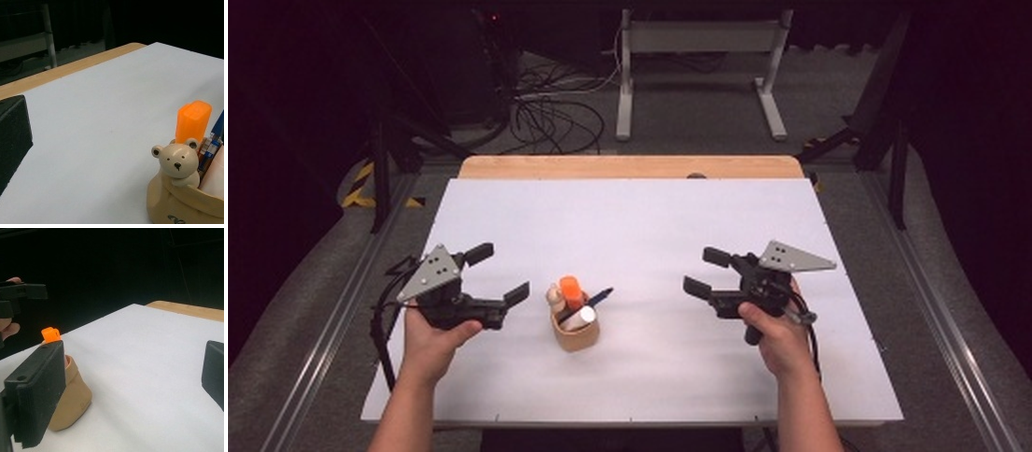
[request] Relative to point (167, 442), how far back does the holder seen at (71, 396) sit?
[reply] The holder seen at (71, 396) sits 4.2 cm further back.
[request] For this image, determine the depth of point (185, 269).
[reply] I'd say 143.4 cm.
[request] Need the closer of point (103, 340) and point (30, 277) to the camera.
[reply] Should be point (103, 340).
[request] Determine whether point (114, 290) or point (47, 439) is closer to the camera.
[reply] Point (47, 439) is closest.
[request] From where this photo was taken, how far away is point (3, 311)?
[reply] About 26.3 cm from the camera.
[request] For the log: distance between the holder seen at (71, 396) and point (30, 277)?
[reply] About 85.5 cm.
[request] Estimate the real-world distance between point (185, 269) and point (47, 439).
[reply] Just about 146.4 cm.
